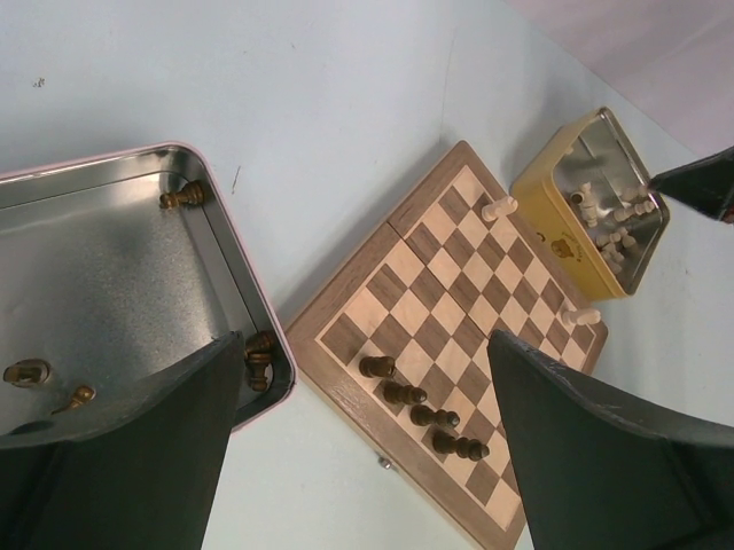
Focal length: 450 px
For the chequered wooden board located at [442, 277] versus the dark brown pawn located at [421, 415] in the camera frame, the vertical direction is up.
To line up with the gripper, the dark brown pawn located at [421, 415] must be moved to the left in this image.
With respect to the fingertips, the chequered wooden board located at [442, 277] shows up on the right side of the frame.
